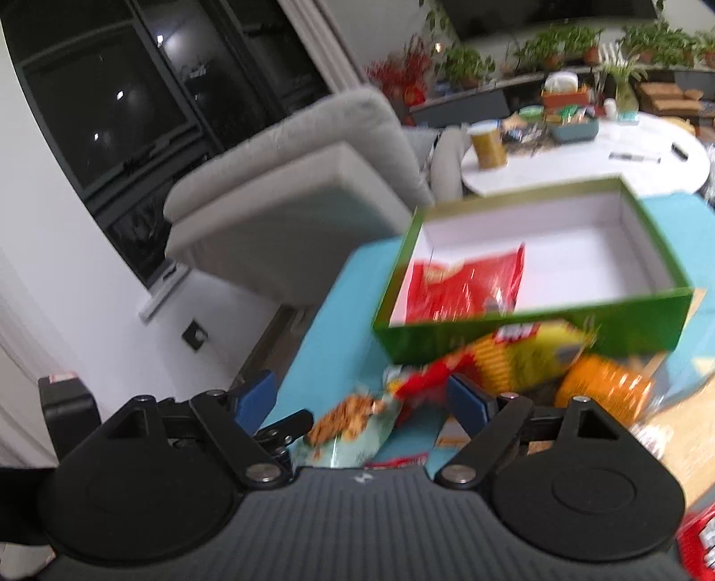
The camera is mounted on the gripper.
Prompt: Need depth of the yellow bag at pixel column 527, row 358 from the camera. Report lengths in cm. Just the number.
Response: 17.2

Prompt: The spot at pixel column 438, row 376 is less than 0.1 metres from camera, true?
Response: Nope

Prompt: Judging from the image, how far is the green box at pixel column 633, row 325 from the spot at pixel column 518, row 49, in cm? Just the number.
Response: 239.3

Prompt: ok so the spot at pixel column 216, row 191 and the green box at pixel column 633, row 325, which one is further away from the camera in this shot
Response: spot at pixel column 216, row 191

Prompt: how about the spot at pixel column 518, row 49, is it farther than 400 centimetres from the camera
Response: Nope

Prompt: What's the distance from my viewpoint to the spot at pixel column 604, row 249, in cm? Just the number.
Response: 30.3

